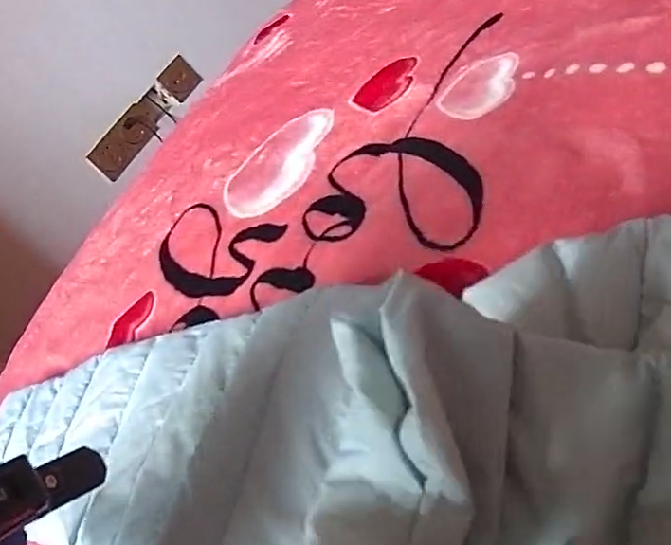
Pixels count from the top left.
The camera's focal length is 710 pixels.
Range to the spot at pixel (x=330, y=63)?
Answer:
About 54.9 cm.
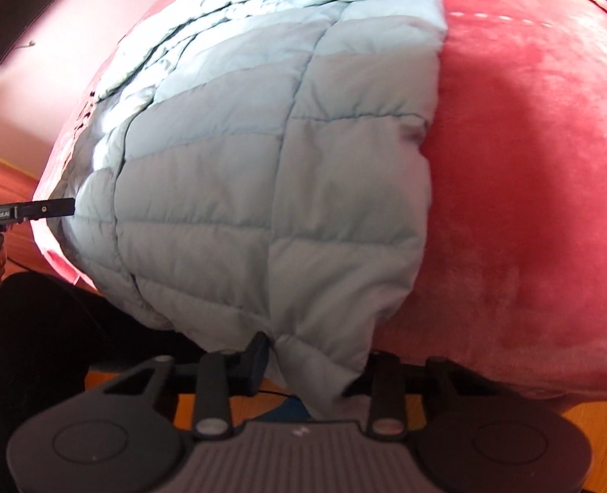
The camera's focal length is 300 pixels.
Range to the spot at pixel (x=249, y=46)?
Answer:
About 15.0 cm.
